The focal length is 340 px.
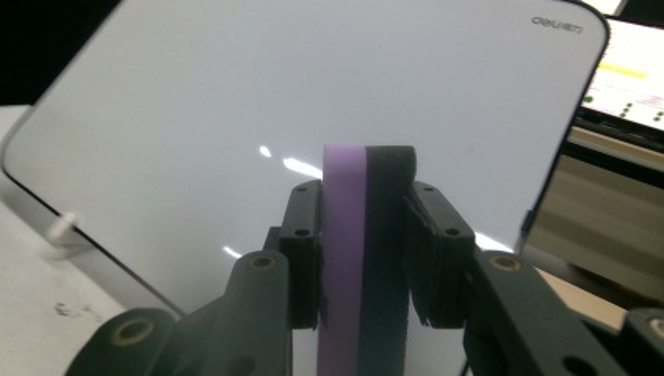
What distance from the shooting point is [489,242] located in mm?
181

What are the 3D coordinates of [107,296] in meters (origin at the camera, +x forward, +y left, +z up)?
(0.233, 0.154, -0.075)

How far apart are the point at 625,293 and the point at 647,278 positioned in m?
0.091

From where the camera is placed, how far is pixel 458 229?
75 mm

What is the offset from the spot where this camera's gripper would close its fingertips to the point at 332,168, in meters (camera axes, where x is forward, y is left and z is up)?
(-0.018, 0.008, 0.012)

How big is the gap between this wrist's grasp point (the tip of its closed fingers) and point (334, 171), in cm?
2.3

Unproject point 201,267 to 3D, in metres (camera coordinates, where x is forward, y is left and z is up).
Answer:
(0.211, 0.081, -0.049)

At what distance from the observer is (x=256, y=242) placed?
20.9 centimetres

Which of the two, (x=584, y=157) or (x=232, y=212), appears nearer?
(x=232, y=212)

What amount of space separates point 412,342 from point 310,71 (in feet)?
0.617

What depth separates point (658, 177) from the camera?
855mm

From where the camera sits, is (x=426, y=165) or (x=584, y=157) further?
(x=584, y=157)

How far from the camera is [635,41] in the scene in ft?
4.068

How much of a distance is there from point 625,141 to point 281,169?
1.536 metres

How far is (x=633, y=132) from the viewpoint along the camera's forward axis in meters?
1.328

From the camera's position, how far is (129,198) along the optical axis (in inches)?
9.56

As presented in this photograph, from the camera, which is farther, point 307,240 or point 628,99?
point 628,99

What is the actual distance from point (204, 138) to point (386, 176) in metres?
0.190

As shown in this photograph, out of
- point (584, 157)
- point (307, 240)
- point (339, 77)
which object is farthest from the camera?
point (584, 157)

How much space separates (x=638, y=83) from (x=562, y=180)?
0.467m

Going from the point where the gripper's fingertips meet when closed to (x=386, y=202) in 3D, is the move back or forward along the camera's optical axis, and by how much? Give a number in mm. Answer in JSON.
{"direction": "back", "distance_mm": 19}

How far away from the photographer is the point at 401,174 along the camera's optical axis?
0.307 ft

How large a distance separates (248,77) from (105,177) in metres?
0.131

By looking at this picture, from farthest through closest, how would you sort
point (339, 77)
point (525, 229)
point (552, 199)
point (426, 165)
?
point (552, 199), point (339, 77), point (426, 165), point (525, 229)

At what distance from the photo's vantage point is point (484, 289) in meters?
0.064

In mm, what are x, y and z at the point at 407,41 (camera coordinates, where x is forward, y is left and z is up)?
(238, -54, 103)

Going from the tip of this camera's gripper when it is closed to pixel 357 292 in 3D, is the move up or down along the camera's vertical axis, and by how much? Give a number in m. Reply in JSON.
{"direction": "down", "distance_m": 0.022}
